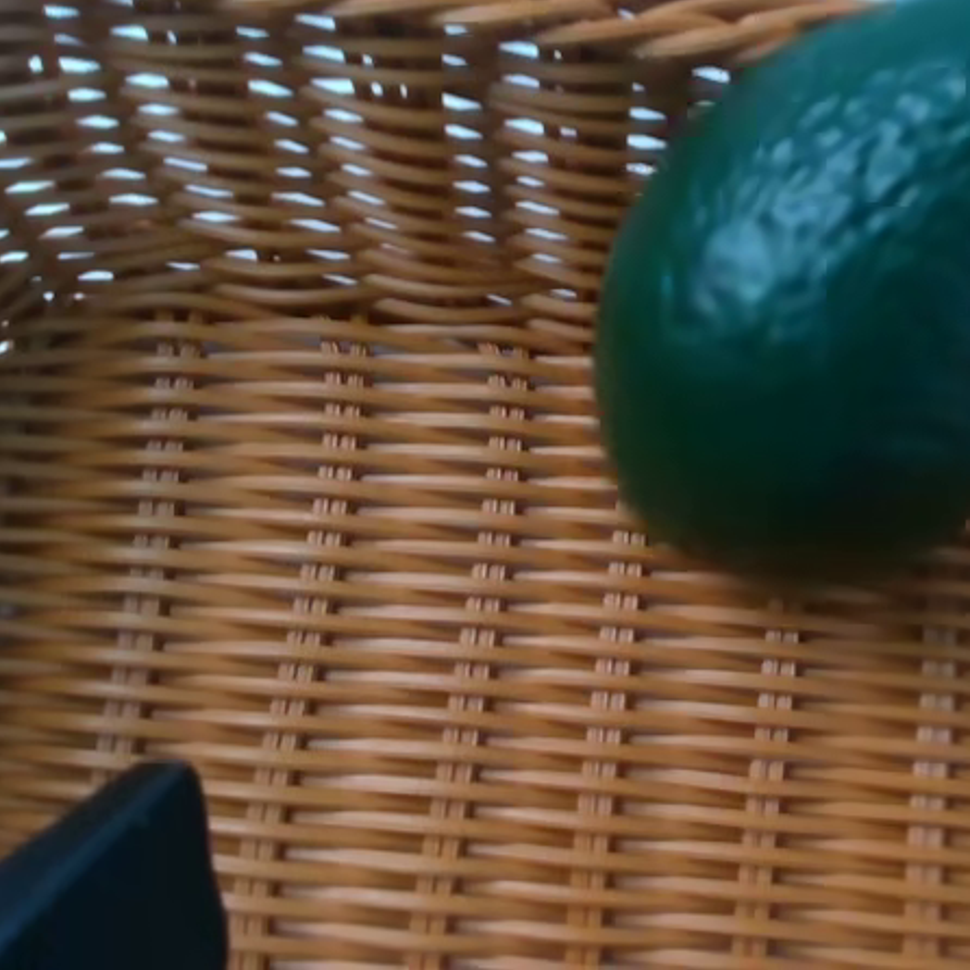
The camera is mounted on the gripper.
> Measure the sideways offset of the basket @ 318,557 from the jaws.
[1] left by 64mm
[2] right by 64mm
1
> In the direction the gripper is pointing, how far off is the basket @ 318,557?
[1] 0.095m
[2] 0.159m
1
